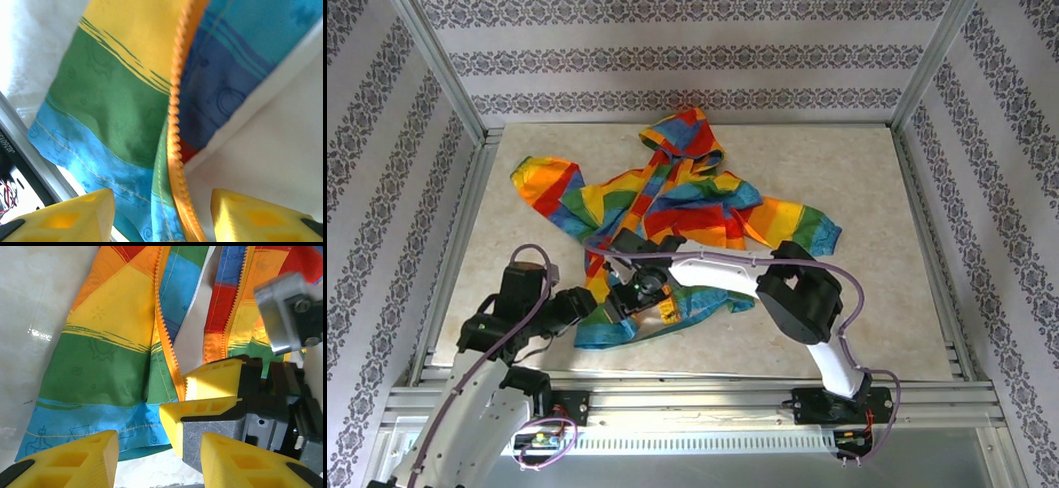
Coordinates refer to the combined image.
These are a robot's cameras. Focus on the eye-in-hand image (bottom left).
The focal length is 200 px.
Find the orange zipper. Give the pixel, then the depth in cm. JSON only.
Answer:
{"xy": [164, 342], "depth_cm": 16.5}

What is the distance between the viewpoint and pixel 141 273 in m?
0.16

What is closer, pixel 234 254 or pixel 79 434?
pixel 79 434

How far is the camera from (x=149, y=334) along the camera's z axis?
16.8 cm

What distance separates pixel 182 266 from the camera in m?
0.17

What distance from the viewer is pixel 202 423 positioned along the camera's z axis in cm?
11.6

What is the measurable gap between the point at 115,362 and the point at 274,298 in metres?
0.11

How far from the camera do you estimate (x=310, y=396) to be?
12.3 cm

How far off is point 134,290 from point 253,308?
0.16 meters

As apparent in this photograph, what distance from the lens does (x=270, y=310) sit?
10.2 centimetres

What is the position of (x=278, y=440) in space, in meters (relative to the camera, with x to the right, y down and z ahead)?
(0.065, 0.039, 0.106)

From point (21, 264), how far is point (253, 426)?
17.8 cm

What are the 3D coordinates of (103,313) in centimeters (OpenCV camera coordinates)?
(-4.0, -4.1, 14.6)

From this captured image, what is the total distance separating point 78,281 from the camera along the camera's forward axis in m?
0.15

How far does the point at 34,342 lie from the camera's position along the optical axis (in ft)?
0.47

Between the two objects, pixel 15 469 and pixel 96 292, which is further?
pixel 96 292

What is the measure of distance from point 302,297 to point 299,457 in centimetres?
7.9

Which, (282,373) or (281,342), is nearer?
(281,342)
